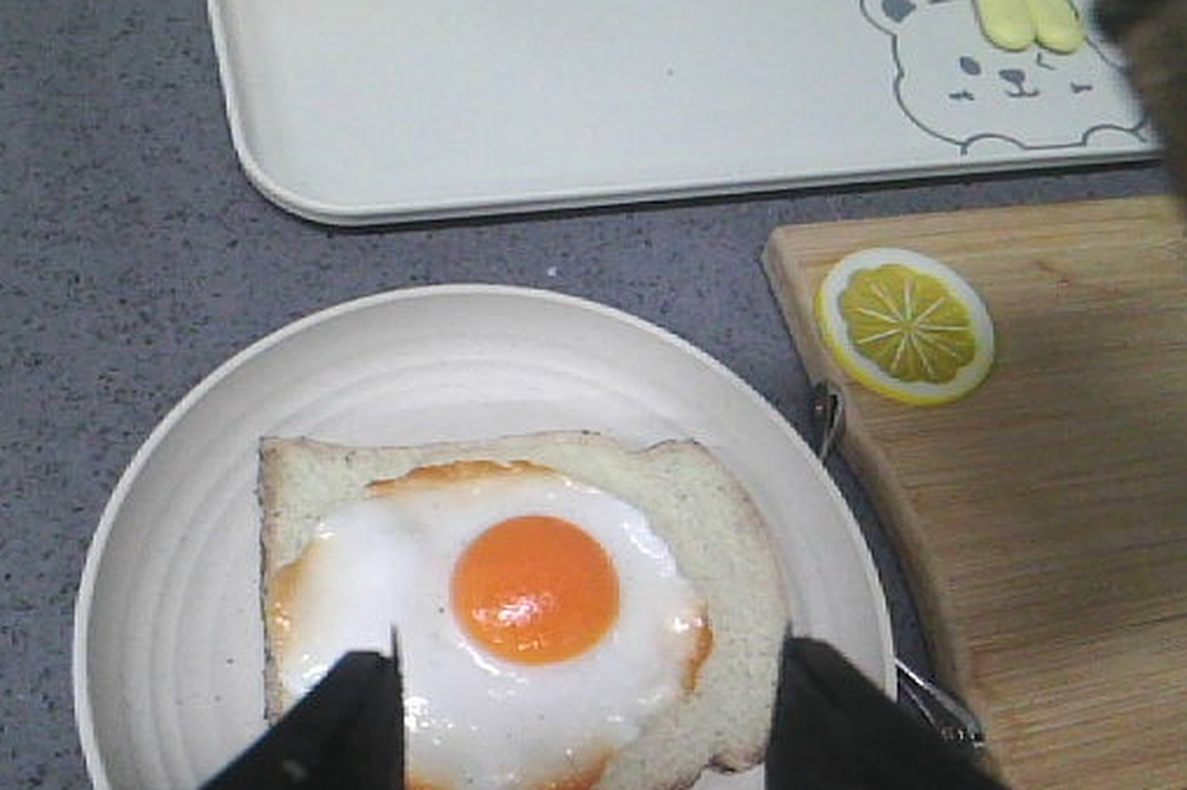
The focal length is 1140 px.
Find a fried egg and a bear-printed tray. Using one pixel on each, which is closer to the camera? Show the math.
Fried egg: at (552, 629), depth ≈ 27.8 cm
Bear-printed tray: at (412, 80), depth ≈ 39.5 cm
Compare the depths: 27.8 < 39.5
Closer: fried egg
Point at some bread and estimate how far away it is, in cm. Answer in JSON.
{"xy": [699, 508], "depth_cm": 30.9}
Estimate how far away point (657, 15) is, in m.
0.44
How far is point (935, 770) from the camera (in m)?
0.09
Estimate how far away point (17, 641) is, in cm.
27.8
